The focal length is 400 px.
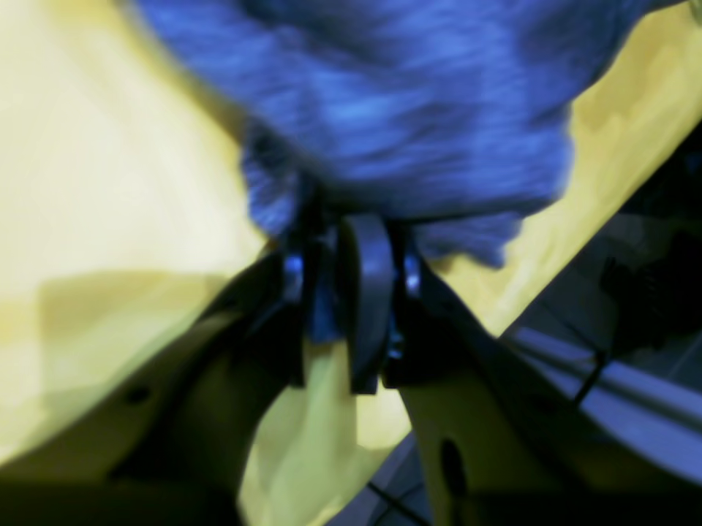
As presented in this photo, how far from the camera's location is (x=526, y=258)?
15.5cm

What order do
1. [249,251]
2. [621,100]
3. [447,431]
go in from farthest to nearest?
[621,100]
[249,251]
[447,431]

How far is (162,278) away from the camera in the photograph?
0.10 metres

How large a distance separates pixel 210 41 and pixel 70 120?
36 millimetres

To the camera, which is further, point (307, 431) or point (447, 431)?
point (307, 431)

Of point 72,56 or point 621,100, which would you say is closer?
point 72,56

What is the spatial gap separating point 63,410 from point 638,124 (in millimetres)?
224

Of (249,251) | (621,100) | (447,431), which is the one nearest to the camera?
(447,431)

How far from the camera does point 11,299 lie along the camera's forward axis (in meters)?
0.09

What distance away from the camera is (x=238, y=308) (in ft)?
0.27

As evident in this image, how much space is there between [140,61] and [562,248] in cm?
15.8

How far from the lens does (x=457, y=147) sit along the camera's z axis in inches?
3.58

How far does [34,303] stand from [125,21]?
0.07 metres

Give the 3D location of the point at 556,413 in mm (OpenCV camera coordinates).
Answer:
(31, 23, 60)

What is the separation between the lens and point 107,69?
87 millimetres

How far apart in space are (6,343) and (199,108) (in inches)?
2.81

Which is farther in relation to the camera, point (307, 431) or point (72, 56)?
point (307, 431)

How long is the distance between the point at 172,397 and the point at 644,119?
0.655 ft

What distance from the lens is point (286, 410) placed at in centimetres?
12.5

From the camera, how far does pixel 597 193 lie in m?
0.16

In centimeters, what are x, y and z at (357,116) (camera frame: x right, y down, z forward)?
(0.2, -3.2, 8.6)

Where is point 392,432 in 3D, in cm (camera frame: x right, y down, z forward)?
(1.5, 6.3, 14.7)

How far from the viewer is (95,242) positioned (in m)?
0.09
